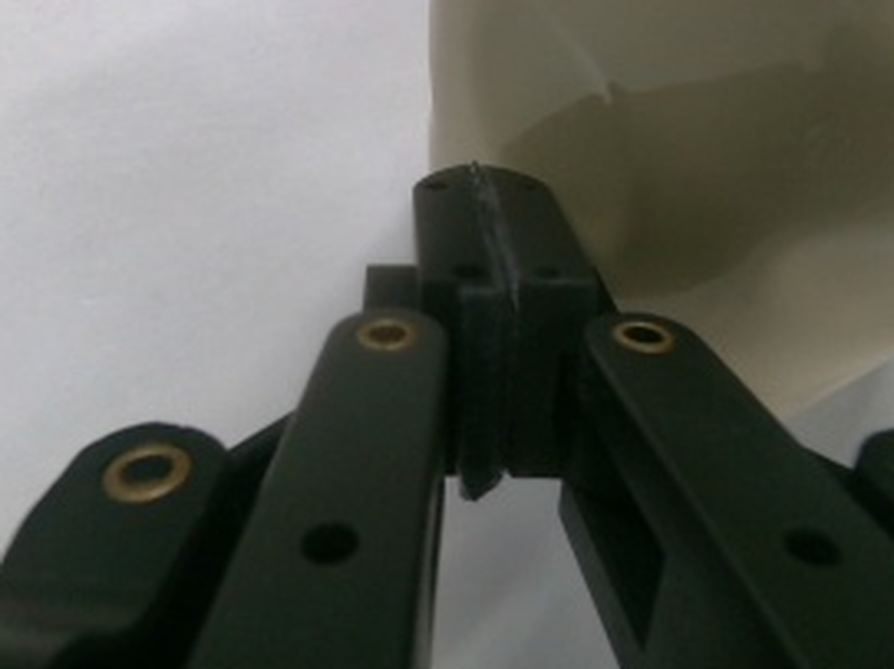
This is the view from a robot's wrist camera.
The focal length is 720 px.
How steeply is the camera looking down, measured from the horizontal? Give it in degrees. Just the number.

68

